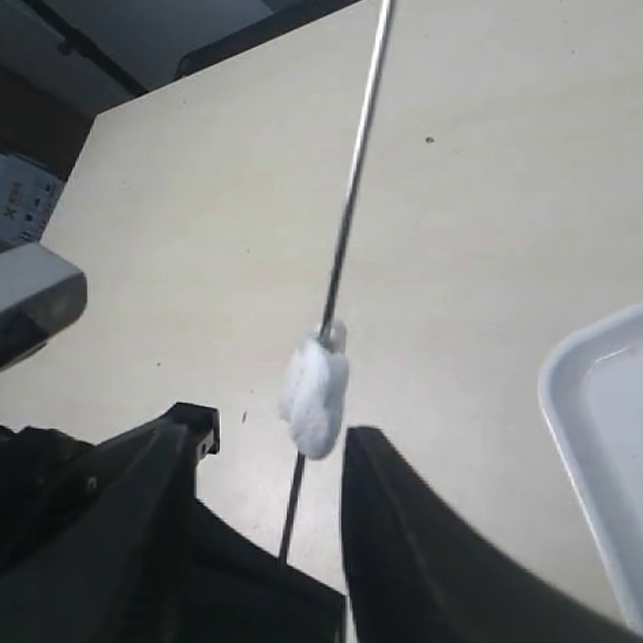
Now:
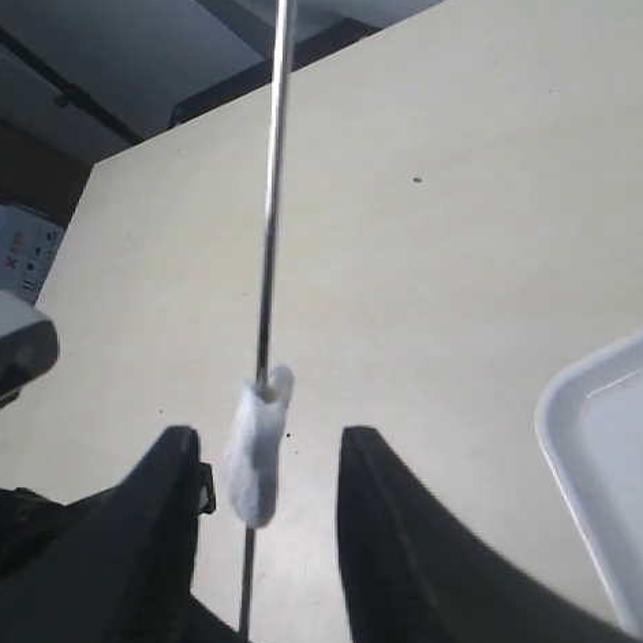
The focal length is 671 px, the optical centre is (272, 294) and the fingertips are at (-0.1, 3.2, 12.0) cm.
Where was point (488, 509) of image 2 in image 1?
[484, 471]
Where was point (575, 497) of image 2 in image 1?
[574, 462]
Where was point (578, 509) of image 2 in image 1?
[576, 475]
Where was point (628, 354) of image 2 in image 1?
[635, 322]
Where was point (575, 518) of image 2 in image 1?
[573, 482]
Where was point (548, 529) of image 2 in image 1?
[544, 491]
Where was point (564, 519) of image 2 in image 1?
[561, 482]
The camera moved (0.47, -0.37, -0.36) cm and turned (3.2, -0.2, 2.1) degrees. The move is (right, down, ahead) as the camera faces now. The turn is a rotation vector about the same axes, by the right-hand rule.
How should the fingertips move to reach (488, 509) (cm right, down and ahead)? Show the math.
Match in image 1: (484, 471)
Lens distortion: small, but the parallax is too slight for a reliable depth
Estimated depth ≈ 35.0 cm
Right of the camera ≈ 11.1 cm
Down from the camera ≈ 11.1 cm
From the fingertips = (right, down, depth) - fingertips = (11.1, 11.1, 35.0) - (-0.1, 3.2, 12.0) = (11.2, 7.9, 23.0) cm
Between the fingers? no
